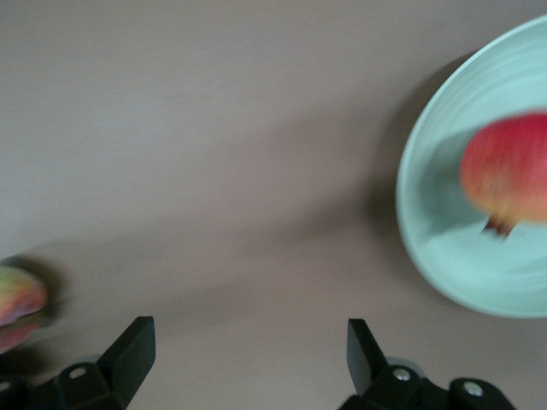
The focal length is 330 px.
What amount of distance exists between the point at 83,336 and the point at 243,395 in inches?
6.94

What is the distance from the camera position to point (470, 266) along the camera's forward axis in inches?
10.85

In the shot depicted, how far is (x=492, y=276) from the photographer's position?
276mm

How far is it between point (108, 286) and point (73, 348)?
0.090 m

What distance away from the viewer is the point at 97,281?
12.53 inches

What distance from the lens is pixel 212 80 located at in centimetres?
26.2

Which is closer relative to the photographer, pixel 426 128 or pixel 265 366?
pixel 426 128

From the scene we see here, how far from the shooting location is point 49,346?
0.343 m

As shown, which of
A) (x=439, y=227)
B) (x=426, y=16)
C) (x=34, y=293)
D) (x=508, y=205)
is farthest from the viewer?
(x=34, y=293)

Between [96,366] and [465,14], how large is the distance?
0.305 meters

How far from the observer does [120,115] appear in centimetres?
27.4

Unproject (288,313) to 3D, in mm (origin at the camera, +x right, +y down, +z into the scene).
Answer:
(12, 103, 315)

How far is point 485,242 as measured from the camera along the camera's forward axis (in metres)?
0.273

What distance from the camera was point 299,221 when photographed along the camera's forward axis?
28.9cm

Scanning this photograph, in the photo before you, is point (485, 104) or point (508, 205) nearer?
point (508, 205)

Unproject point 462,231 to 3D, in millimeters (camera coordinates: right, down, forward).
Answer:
(155, 20, 271)

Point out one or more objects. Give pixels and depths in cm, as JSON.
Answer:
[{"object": "red apple", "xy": [508, 171], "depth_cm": 18.6}, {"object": "mint green plate", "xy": [444, 256], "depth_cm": 27.2}]

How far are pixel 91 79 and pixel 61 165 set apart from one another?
0.265 feet
